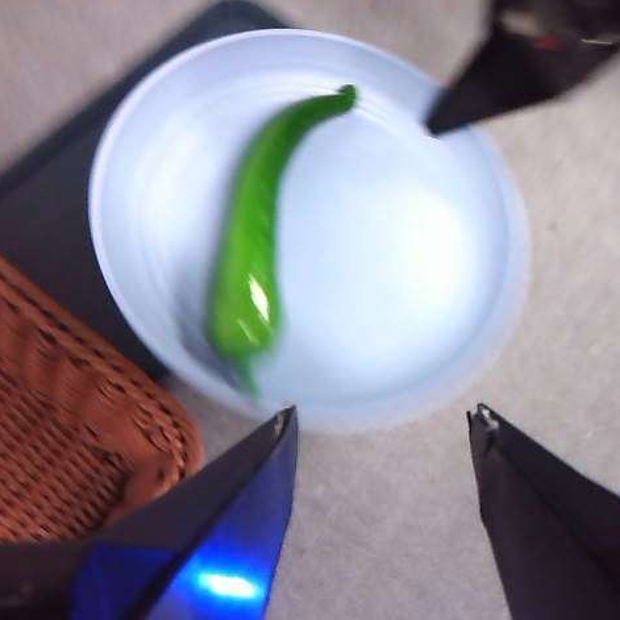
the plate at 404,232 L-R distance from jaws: right by 11 mm
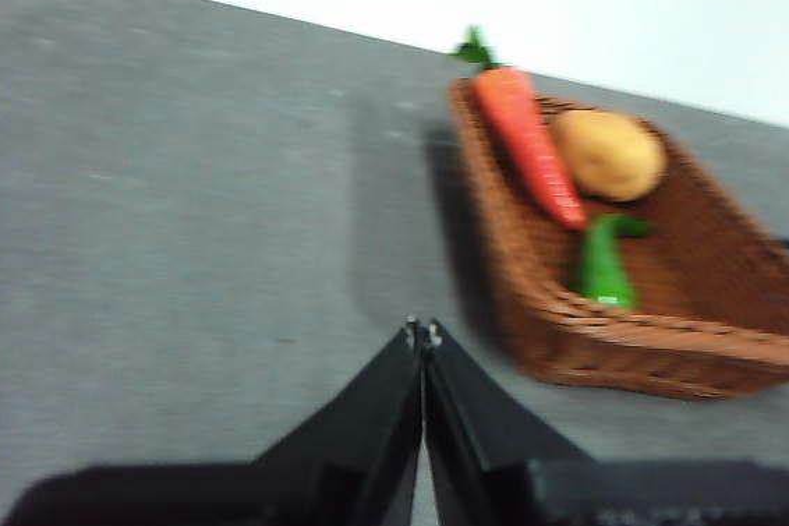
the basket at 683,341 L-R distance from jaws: right by 113 mm
